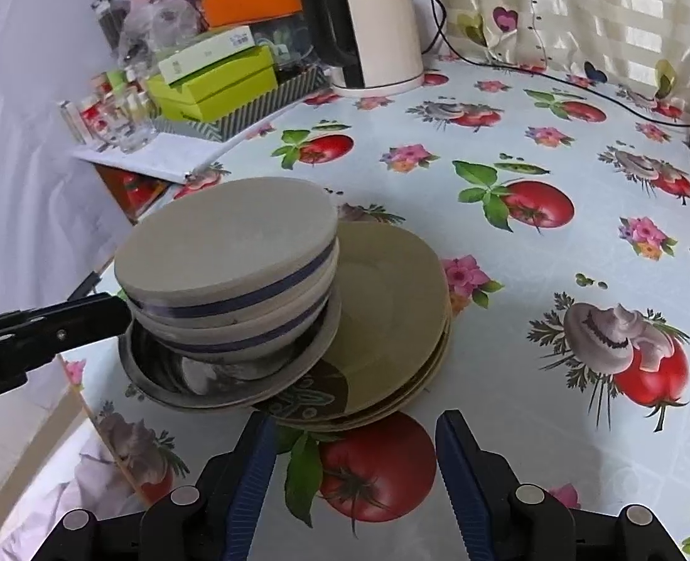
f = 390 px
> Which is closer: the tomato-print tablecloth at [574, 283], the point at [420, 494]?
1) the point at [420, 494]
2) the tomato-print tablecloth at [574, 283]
1
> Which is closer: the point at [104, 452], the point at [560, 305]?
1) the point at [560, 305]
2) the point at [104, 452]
1
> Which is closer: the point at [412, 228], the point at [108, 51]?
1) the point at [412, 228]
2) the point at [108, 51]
1
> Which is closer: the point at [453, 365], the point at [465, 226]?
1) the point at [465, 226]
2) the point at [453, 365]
2
